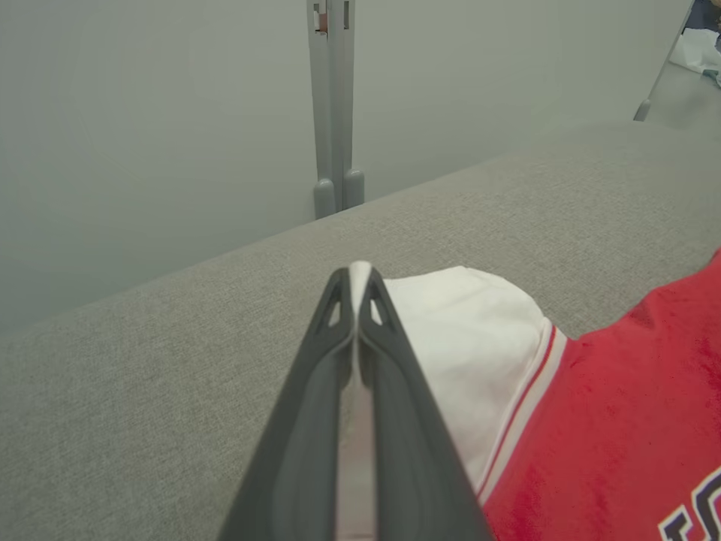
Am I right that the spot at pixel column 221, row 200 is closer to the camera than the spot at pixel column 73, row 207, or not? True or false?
false

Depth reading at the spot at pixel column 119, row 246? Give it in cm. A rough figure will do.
approximately 49cm

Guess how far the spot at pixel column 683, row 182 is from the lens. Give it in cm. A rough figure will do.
approximately 45cm

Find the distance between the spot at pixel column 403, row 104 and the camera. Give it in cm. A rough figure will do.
approximately 62cm

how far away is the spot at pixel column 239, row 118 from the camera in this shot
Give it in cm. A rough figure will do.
approximately 48cm

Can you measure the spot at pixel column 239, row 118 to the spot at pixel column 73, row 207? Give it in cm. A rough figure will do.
approximately 24cm

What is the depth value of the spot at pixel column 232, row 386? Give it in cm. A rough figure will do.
approximately 22cm

